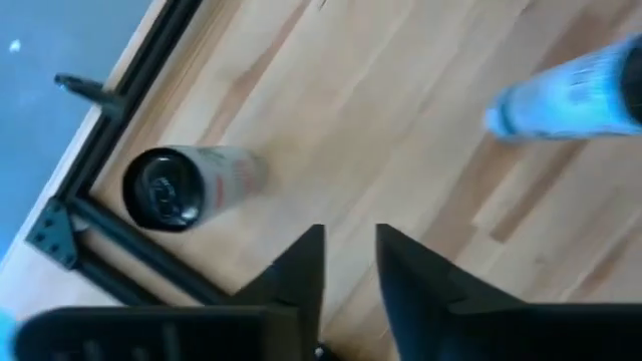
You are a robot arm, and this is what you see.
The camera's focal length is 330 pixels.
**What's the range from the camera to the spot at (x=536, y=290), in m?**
About 0.340 metres.

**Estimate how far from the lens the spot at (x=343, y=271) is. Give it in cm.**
That's 35.3 centimetres.

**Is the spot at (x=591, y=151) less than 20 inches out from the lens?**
Yep

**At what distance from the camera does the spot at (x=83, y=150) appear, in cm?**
The camera is 34.0 centimetres from the spot at (x=83, y=150).

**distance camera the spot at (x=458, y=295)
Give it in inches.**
I'd say 2.4 inches.

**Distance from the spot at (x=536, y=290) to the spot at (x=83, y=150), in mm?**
Somewhere around 500 millimetres.

